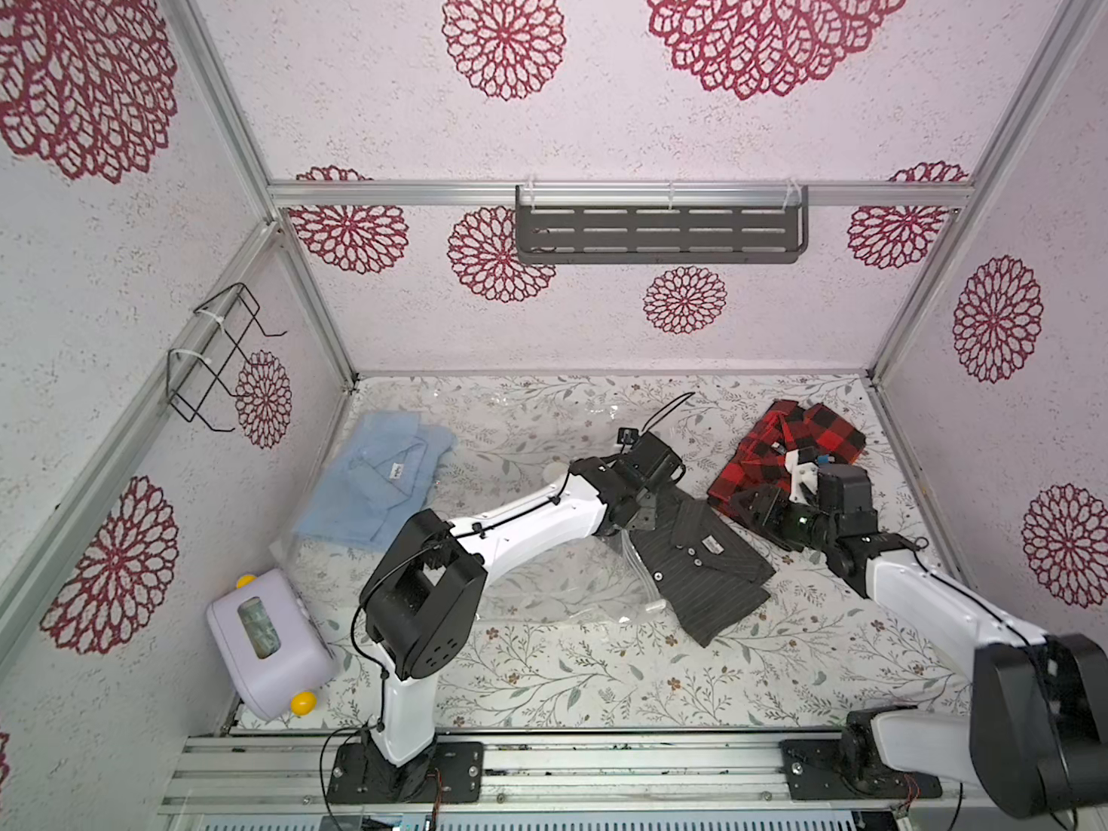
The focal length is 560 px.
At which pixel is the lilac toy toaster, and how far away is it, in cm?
(273, 654), 76.3 cm
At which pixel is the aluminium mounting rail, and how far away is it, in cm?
(570, 777), 76.6 cm
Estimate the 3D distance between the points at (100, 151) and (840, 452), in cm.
117.7
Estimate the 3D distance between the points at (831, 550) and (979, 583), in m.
0.507
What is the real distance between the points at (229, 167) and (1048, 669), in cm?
119.6
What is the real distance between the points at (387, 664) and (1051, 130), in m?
1.122
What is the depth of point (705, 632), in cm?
85.6
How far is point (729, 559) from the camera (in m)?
0.936
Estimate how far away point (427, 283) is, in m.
1.105
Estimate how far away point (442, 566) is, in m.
0.532
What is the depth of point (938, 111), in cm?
86.8
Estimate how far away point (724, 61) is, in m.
0.810
